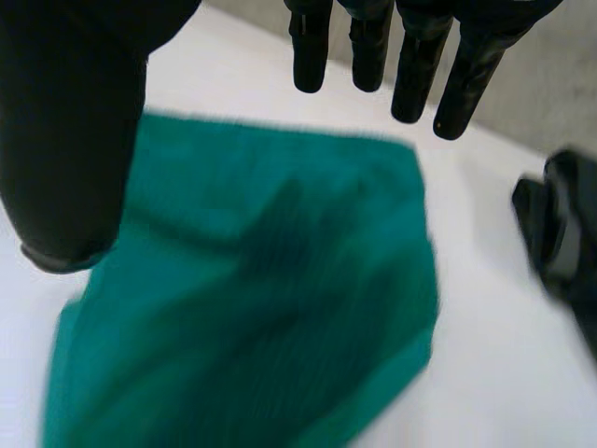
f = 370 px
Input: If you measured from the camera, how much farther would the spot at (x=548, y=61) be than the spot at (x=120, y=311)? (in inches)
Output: 14.2 in
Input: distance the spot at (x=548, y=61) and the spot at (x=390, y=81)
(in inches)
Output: 9.6 in
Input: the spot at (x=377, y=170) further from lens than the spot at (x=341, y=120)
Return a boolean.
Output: false
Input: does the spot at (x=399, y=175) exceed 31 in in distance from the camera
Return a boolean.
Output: false
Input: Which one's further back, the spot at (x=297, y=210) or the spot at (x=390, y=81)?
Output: the spot at (x=390, y=81)
